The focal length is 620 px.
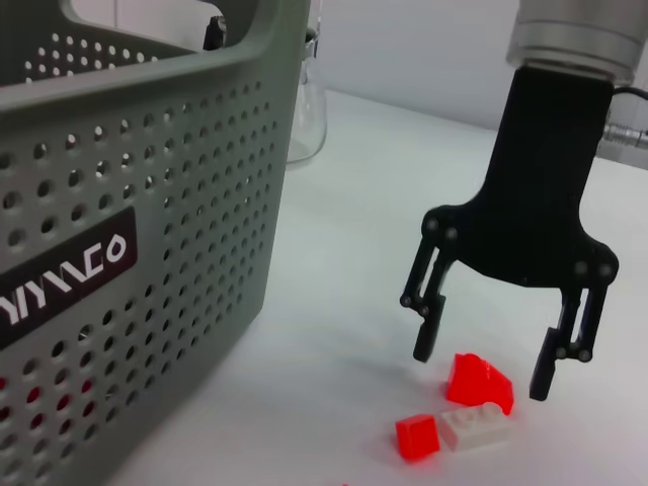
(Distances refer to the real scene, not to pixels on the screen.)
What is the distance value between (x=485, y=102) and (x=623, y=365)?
20.14 inches

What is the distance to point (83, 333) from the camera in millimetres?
193

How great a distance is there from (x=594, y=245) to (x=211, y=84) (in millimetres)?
177

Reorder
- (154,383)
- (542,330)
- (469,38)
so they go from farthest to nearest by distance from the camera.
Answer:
(469,38), (542,330), (154,383)

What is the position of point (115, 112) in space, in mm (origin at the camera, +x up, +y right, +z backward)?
(37, -56, -173)

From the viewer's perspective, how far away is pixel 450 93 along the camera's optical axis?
812mm

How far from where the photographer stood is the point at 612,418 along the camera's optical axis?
316 millimetres

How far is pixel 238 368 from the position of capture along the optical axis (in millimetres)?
312

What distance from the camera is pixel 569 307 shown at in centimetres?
28.3

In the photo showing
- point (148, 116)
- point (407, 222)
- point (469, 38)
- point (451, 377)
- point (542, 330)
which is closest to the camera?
point (148, 116)

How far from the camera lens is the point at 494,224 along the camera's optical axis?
11.04 inches

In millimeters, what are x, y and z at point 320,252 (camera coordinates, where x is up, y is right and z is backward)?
(-4, 2, -432)

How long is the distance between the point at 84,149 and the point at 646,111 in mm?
757

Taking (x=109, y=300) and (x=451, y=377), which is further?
(x=451, y=377)

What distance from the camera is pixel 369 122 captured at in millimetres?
745

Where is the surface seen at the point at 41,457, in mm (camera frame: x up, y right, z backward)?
(-65, -85, -193)

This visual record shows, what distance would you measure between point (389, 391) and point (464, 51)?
0.592 m

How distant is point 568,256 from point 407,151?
1.326 ft

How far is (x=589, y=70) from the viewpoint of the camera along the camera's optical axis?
0.254 m

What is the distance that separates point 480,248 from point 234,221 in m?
0.113

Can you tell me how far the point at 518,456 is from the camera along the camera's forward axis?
0.284m

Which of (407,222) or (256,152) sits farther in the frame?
(407,222)
